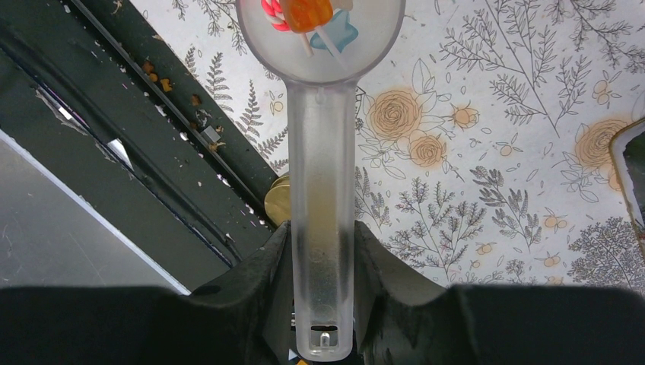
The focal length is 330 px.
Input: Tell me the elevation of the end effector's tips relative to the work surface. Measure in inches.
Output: 5.2
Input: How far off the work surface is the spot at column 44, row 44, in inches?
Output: 0.0
